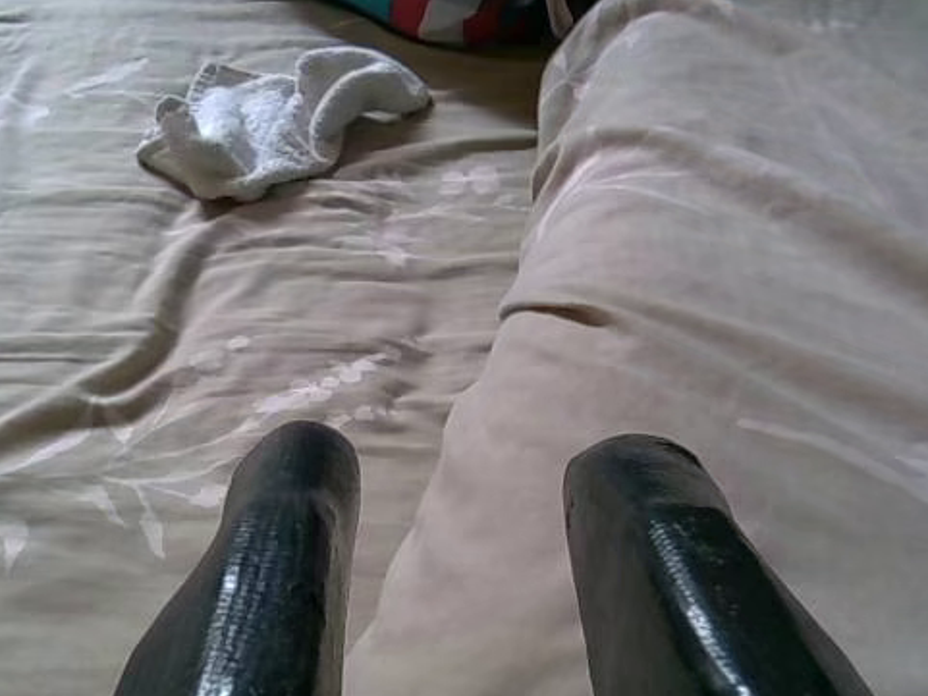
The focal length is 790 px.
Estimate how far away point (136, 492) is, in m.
0.351
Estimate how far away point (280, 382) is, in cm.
40.8
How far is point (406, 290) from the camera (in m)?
0.470
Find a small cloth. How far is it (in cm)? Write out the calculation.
Position in the image: (244, 133)
Endpoints: (140, 145), (424, 105)
Apparent size = sqrt((424 - 140)**2 + (145 - 105)**2) = 287 px
True size ~ 21.5 cm
Distance = focal length * true size / apparent size = 790 * 21.5 / 287 = 59.2 cm
